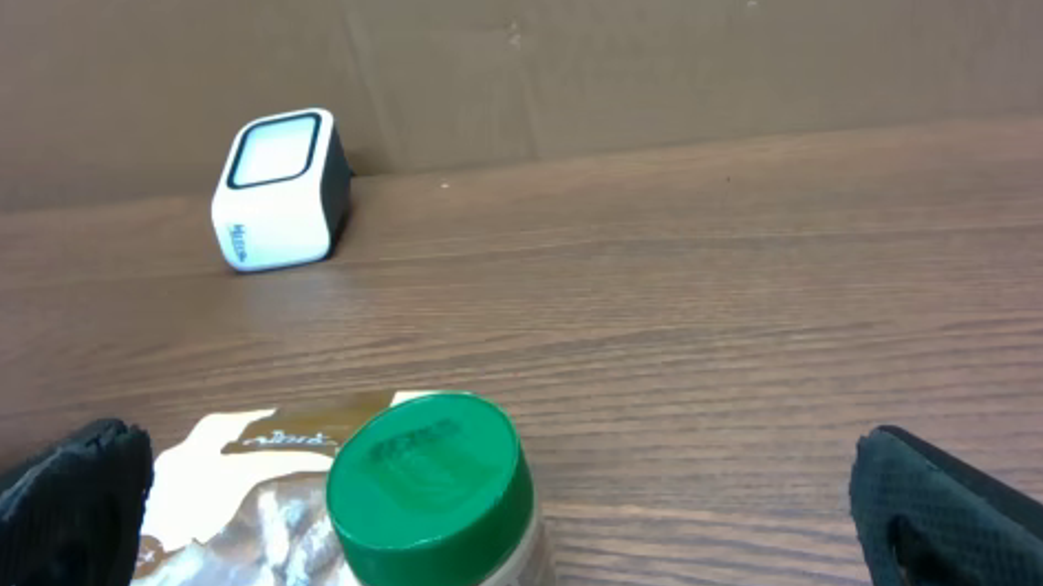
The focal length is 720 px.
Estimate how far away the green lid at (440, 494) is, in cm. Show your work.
True size ≈ 6.0 cm
Edges: (336, 529), (525, 466)
Apparent size = √((525 - 336)² + (529 - 466)²) = 199 px
Depth = focal length × true size / apparent size = 720 × 6.0 / 199 = 21.7 cm
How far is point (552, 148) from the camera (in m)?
0.66
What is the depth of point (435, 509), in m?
0.21
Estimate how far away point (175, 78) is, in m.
0.72
